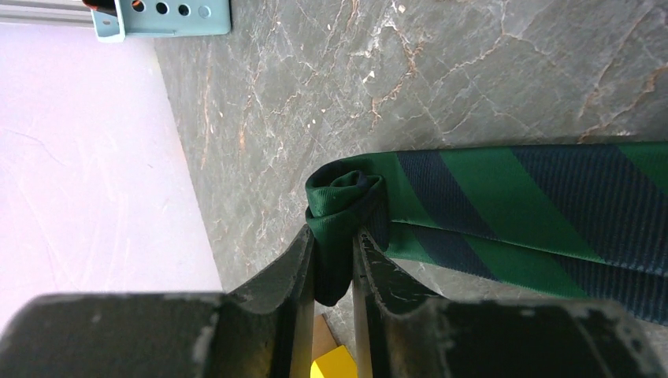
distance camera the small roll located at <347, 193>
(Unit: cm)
13.1 cm
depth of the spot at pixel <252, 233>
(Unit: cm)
35.6 cm
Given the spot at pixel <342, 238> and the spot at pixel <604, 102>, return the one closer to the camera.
The spot at pixel <604, 102>
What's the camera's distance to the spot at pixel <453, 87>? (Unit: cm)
12.9 cm
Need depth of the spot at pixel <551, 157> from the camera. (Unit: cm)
9.8 cm
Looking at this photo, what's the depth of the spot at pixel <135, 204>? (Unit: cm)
57.6 cm
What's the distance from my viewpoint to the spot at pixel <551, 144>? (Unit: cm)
10.4 cm
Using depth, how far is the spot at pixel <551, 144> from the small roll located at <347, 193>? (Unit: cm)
6.9 cm
